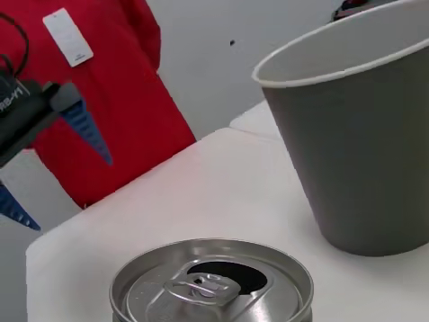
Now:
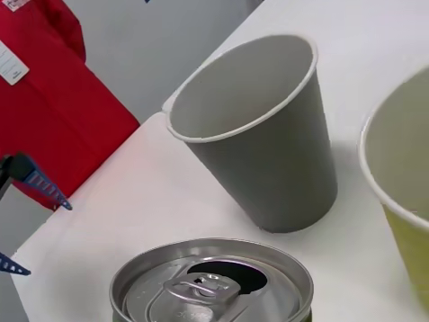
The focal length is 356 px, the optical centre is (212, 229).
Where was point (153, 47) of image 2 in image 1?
[227, 86]
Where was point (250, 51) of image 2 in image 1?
[365, 26]
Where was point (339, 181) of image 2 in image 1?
out of view
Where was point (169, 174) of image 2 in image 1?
[226, 181]
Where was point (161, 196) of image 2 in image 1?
[212, 202]
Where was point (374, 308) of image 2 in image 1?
out of view
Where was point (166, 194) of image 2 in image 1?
[219, 200]
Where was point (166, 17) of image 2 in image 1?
[246, 62]
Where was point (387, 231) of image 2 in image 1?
out of view
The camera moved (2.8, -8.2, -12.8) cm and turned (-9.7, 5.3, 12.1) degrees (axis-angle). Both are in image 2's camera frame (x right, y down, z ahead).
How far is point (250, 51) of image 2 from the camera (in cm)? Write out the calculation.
In image 1: (365, 26)
Lens distortion: small
Without the rotation = (365, 26) rotated by (9.7, -5.3, -12.1) degrees = (288, -83)
Parallax in y = -83 - 51 = -134 px
Pixels from centre = -83 - 229 = -312 px
Depth = (focal length × move down - pixels from centre × move ahead) / parallax = (356 × (-8.2) - (-312) × (-12.8)) / (-134) = (-2919.2 - 3993.6) / (-134) = -6912.8 / (-134) = 51.6 cm
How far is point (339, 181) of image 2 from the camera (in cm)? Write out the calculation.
In image 1: out of view, so can't triangulate
Estimated depth ≈ 57.2 cm
